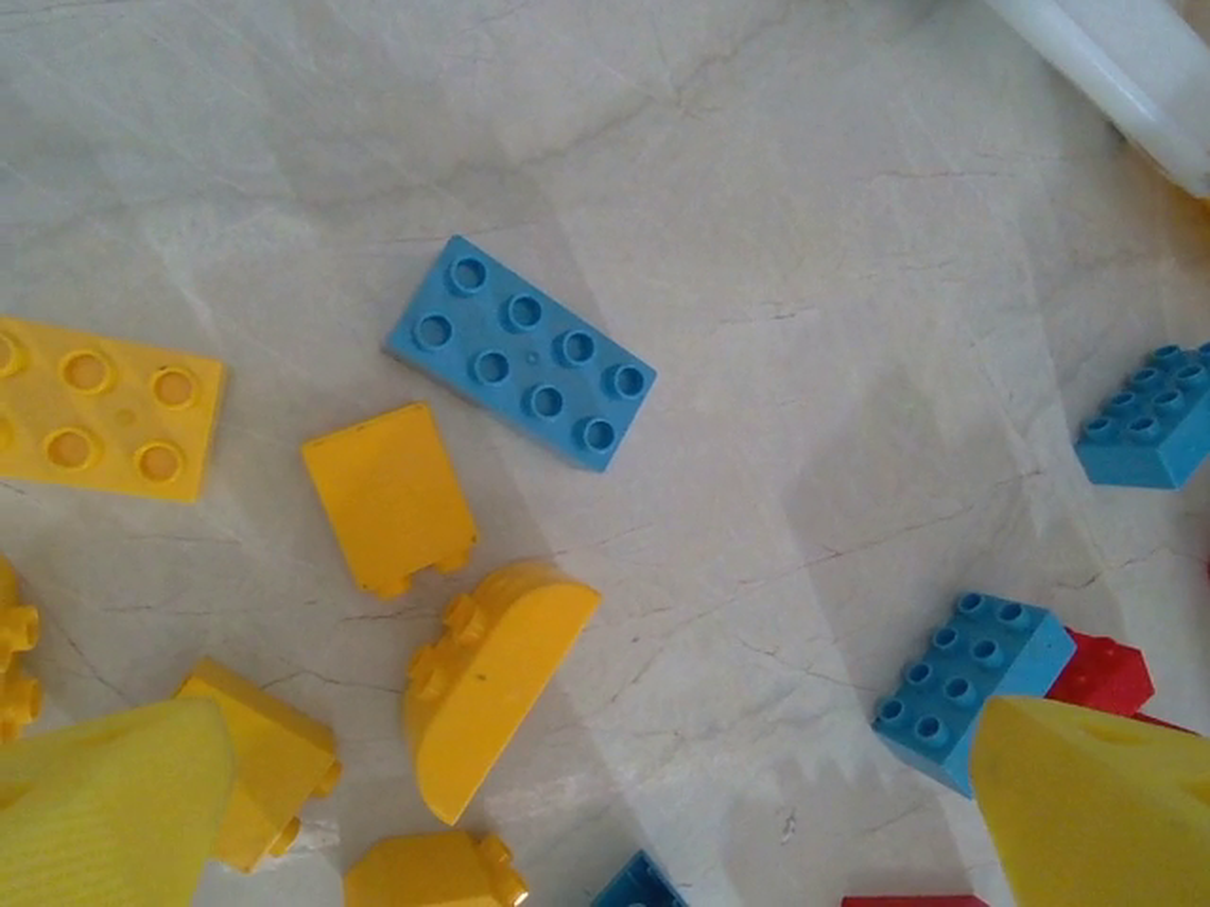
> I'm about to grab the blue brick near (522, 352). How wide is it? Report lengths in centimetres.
3.2 centimetres
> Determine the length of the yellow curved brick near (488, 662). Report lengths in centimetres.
5.6 centimetres
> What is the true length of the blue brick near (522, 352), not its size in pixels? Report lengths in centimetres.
6.4 centimetres
